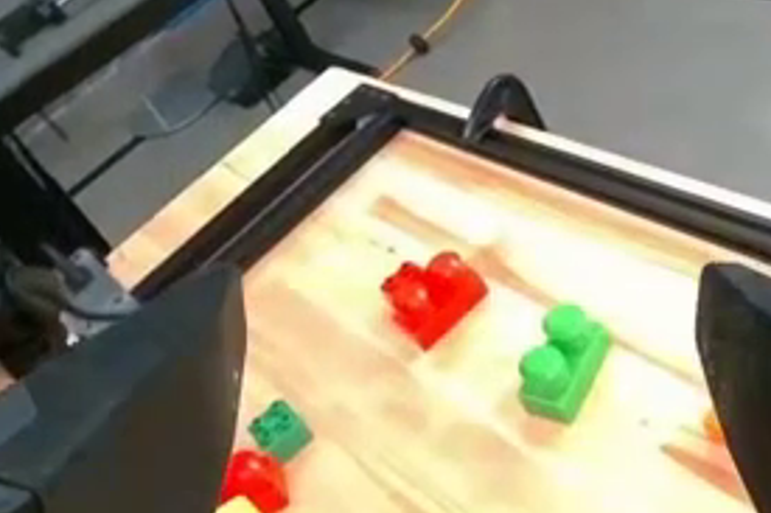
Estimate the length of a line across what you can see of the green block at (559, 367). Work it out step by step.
Real span: about 6.5 cm
Edges: (534, 414), (588, 318)
Span in pixels = sqrt((588 - 534)^2 + (414 - 318)^2) = 110 px
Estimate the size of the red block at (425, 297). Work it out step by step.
Real span: about 6.2 cm
Edges: (398, 325), (461, 261)
Span in pixels = sqrt((461 - 398)^2 + (325 - 261)^2) = 90 px
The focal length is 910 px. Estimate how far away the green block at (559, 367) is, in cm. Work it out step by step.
Depth = focal length * real span / span in pixels = 910 * 6.5 / 110 = 53.8 cm
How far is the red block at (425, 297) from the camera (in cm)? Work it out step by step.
Depth = focal length * real span / span in pixels = 910 * 6.2 / 90 = 62.7 cm
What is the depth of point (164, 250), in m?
0.869
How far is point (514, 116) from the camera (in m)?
0.788
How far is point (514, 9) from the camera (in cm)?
284.5
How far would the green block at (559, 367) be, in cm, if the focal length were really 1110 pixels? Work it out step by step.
Depth = focal length * real span / span in pixels = 1110 * 6.5 / 110 = 65.6 cm
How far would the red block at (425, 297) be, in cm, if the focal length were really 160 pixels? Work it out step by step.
Depth = focal length * real span / span in pixels = 160 * 6.2 / 90 = 11.0 cm
